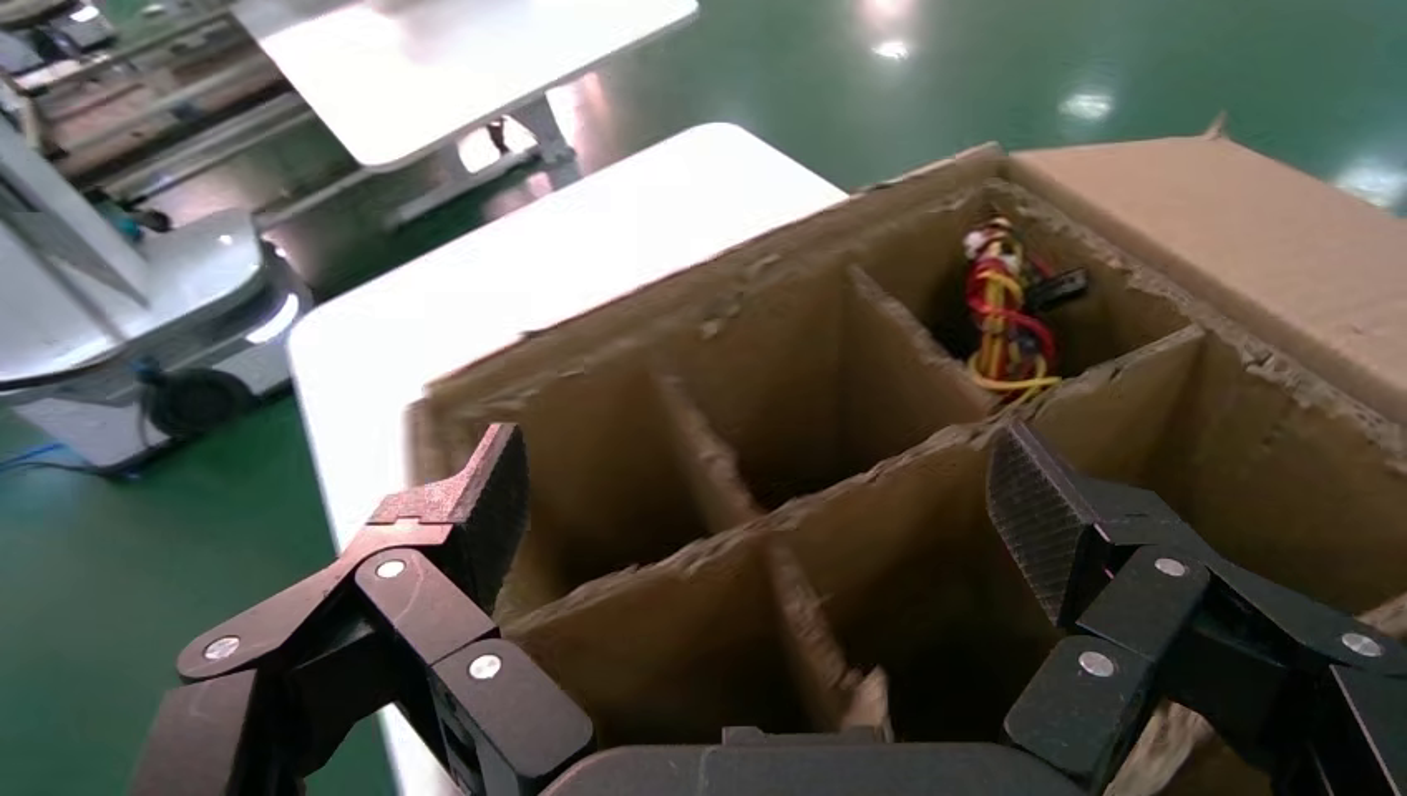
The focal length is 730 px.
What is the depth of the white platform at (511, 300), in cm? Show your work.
True size ≈ 59.0 cm
Edge pixels: (310, 441), (750, 134)
Apparent size = √((750 - 310)² + (441 - 134)²) = 537 px
Depth = focal length · true size / apparent size = 730 · 59.0 / 537 = 80.2 cm
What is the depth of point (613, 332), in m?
0.272
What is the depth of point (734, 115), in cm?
217.8
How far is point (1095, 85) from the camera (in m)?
1.937
